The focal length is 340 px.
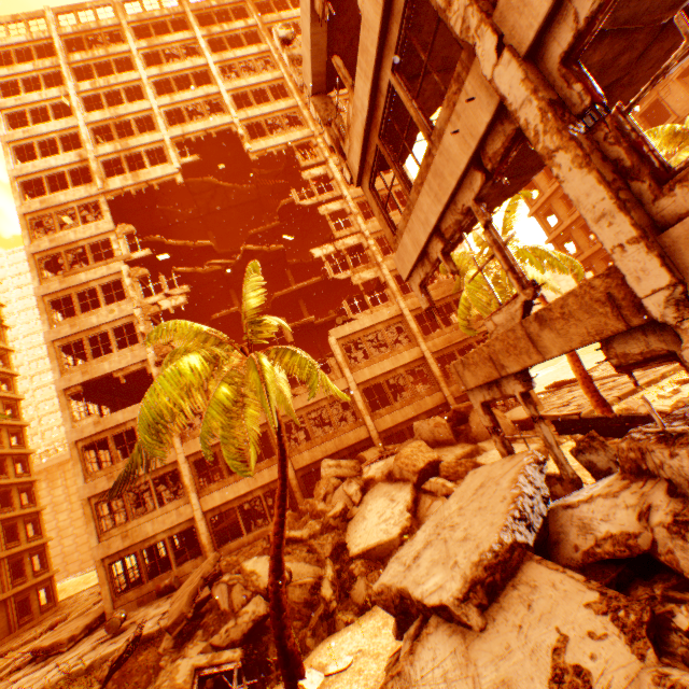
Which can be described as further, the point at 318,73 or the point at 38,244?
the point at 38,244

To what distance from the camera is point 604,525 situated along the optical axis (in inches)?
164

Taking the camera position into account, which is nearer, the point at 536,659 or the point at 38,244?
the point at 536,659

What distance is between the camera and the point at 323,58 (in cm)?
905

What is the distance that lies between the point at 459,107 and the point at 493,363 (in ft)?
13.4

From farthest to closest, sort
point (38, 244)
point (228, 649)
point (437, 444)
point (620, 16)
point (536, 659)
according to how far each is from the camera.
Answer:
point (38, 244)
point (437, 444)
point (228, 649)
point (620, 16)
point (536, 659)

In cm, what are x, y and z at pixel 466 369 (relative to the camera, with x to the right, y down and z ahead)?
(259, 54, 731)

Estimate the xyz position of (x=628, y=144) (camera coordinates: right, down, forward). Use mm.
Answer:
(2613, -1840, 3174)

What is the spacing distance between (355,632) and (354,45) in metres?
14.4

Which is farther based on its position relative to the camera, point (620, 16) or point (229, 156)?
point (229, 156)

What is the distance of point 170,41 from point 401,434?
35517 mm

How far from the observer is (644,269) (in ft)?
10.6

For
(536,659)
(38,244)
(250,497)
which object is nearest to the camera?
(536,659)

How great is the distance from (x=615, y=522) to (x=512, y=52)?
547cm

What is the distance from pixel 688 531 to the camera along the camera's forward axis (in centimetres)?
346

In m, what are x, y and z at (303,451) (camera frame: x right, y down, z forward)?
(-2.30, 5.93, 19.08)

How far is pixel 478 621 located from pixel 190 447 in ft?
58.6

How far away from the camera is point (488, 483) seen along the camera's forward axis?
567 centimetres

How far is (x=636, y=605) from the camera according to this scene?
320 centimetres

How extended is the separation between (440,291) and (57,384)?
75.6 feet

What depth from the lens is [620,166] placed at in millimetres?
3275

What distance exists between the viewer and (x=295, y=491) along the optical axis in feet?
60.0

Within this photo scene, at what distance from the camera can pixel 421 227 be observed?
6.89 metres
